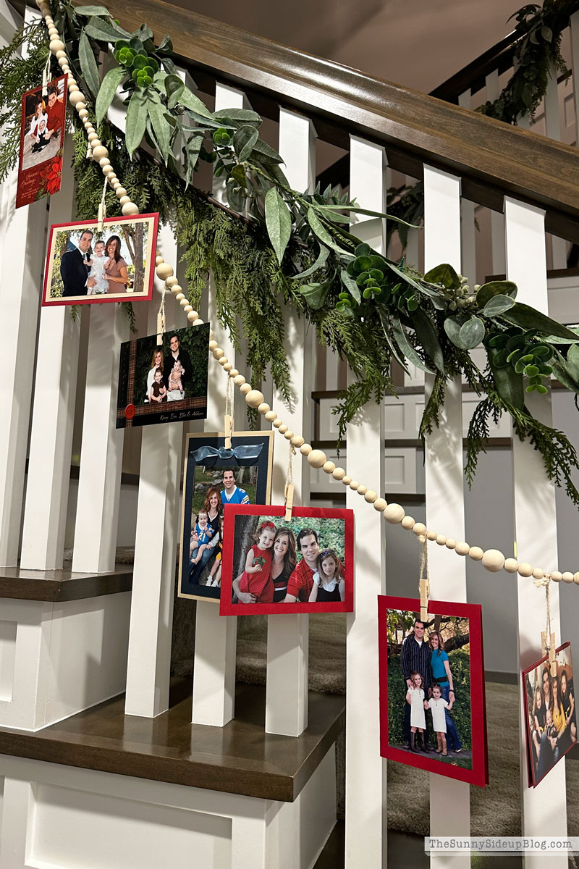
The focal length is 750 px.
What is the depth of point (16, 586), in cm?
92.2
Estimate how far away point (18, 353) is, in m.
1.052
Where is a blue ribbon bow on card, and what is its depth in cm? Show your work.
Position in the image: (229, 455)
Opposite edges: (192, 456), (260, 451)
Apparent size = √((260 − 192)² + (456 − 451)²) = 68 px
Physical size ≈ 8.3 cm
Depth = focal length × physical size / apparent size = 750 × 8.3 / 68 = 91.5 cm
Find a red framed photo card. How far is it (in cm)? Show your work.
Position in the image: (433, 687)
Opposite edges: (419, 600), (447, 776)
Apparent size = √((447 − 419)² + (776 − 600)²) = 178 px
Physical size ≈ 19.0 cm
Depth = focal length × physical size / apparent size = 750 × 19.0 / 178 = 80.1 cm
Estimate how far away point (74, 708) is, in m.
0.972
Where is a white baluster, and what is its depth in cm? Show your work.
Position in the image: (210, 618)
Opposite edges: (210, 722), (227, 87)
Apparent size = √((227 − 210)² + (722 − 87)²) = 635 px
Physical size ≈ 80.1 cm
Depth = focal length × physical size / apparent size = 750 × 80.1 / 635 = 94.6 cm
